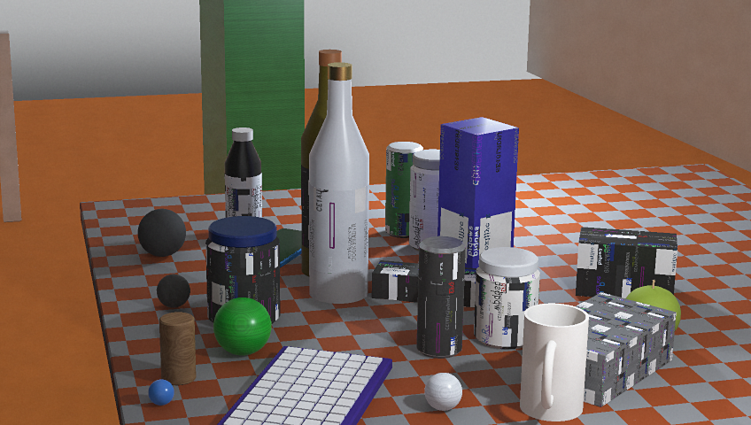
Tell which is farther away: the jar @ x=243, y=263 or the mug @ x=553, y=361.
=> My answer is the jar.
What distance is the can @ x=440, y=297 from the camera at? I need it in feet. Round it.
=> The can @ x=440, y=297 sits about 5 feet away.
Width of the can @ x=440, y=297 greater than 0.3 feet?
=> No
